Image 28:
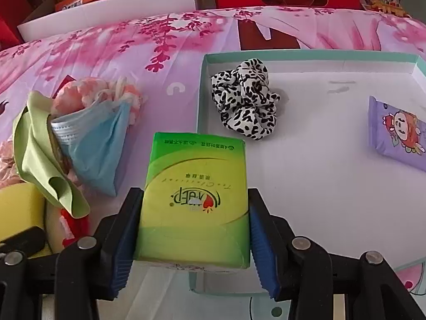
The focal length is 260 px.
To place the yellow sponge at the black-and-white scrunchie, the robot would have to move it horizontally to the right in the image.
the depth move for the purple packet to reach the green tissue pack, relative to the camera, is closer
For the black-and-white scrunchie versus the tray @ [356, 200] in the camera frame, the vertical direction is up.
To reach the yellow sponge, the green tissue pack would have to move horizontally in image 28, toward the left.
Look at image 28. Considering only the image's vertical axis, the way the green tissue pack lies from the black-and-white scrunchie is down.
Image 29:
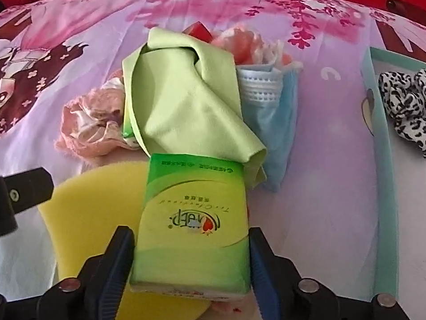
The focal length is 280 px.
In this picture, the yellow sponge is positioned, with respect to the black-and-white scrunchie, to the left.
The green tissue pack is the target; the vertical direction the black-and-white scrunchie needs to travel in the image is down.
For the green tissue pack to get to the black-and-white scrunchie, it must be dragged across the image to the right.
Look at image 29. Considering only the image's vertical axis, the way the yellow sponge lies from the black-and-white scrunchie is down.
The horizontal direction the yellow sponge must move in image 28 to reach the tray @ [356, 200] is right.
